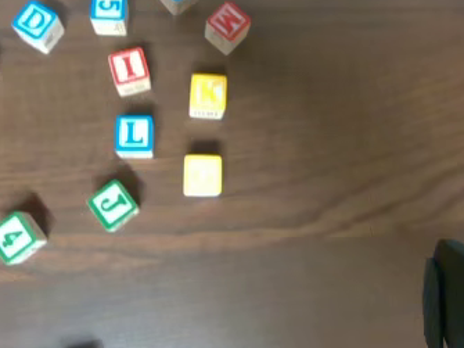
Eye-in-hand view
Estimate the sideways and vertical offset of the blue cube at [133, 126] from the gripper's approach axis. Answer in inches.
1.8 in left, then 3.2 in down
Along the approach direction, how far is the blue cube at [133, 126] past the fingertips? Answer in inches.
10.6 in
